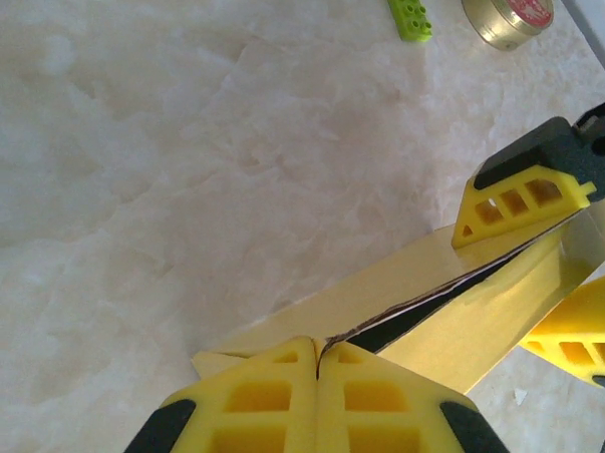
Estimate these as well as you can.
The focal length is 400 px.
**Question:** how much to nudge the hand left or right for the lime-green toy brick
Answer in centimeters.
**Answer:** 9 cm to the right

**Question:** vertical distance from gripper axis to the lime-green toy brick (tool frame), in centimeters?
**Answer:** 7 cm up

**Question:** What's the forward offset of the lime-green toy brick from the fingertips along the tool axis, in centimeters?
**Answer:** approx. 32 cm

